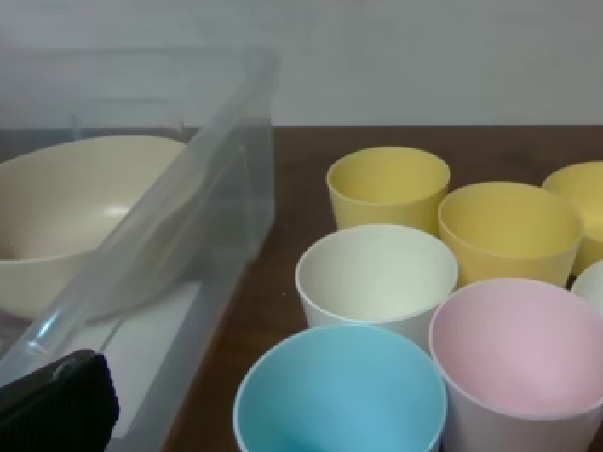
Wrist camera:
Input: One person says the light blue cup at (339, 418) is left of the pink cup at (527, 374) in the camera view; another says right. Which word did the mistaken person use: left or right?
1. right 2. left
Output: 1
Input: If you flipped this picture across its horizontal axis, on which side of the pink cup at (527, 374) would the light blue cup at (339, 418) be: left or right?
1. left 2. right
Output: 1
